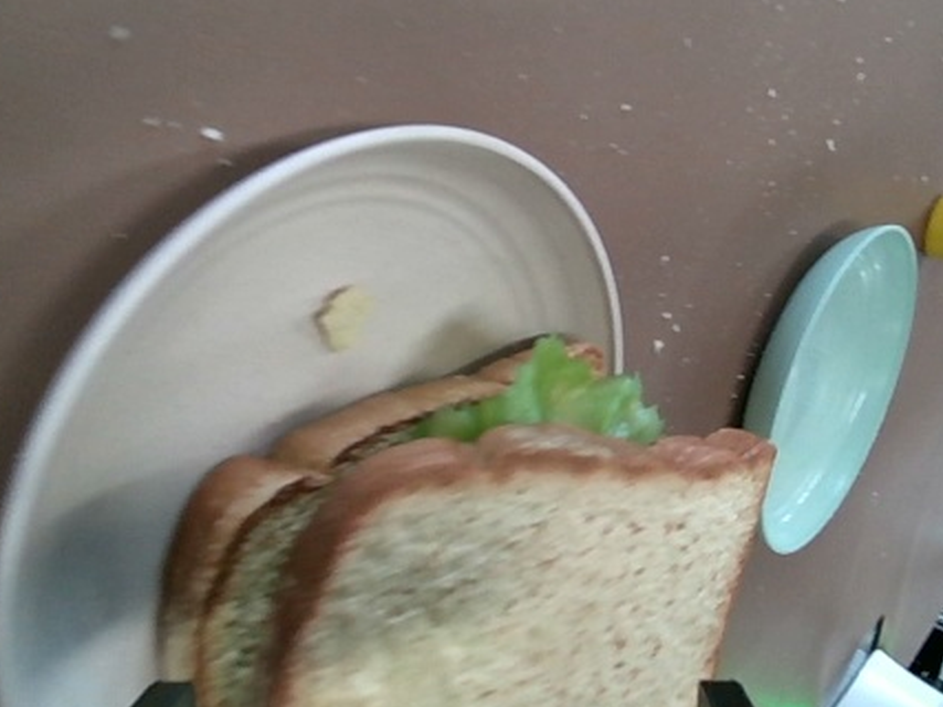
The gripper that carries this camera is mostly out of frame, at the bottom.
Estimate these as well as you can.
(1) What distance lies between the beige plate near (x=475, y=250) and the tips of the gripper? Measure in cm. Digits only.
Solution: 13.1
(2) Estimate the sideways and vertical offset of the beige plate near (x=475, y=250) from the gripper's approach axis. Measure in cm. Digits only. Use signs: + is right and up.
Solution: [0.2, 9.1]
